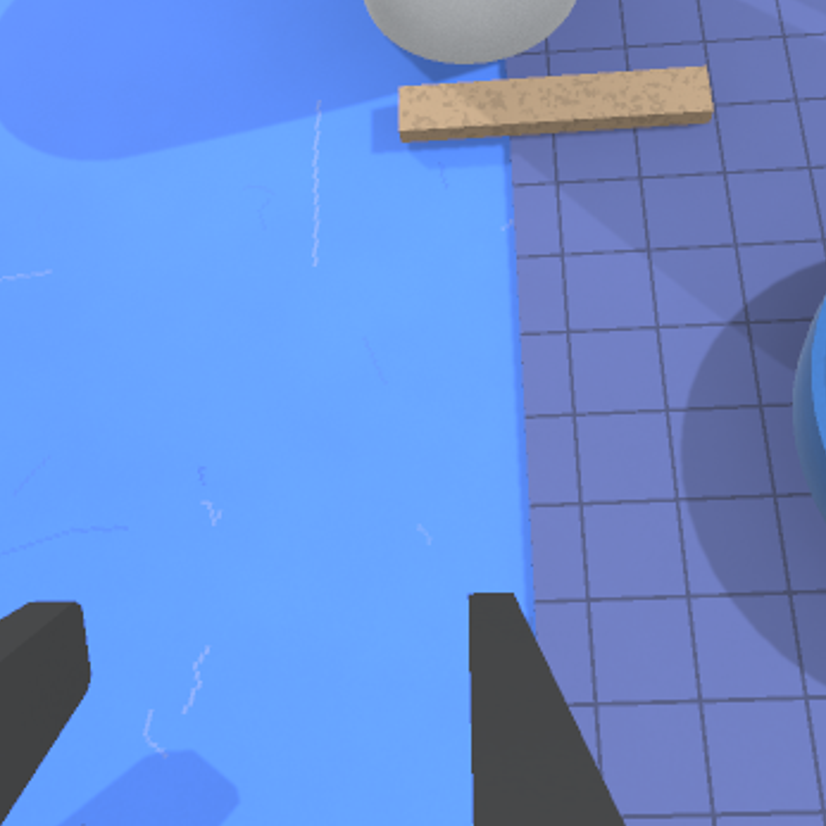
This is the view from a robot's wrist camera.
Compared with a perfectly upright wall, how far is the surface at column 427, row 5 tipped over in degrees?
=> around 6 deg
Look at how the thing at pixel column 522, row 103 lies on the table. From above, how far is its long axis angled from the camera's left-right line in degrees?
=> around 0 deg
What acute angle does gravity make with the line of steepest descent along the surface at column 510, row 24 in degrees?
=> around 8 deg
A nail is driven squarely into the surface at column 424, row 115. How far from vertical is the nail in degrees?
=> around 1 deg
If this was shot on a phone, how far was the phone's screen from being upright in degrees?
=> around 68 deg
